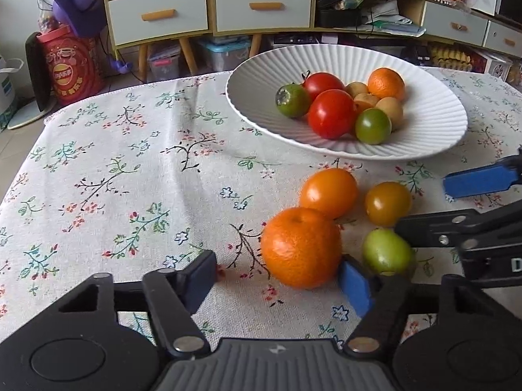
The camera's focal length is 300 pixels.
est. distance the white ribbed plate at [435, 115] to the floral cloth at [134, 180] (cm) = 26.1
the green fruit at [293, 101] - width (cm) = 2.7
